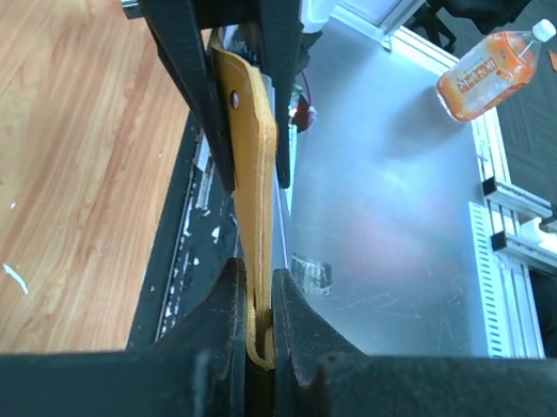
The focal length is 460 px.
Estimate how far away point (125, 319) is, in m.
0.439
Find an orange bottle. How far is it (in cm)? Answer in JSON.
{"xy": [498, 65], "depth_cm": 75.5}
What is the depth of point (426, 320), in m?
0.620
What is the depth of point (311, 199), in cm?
61.1
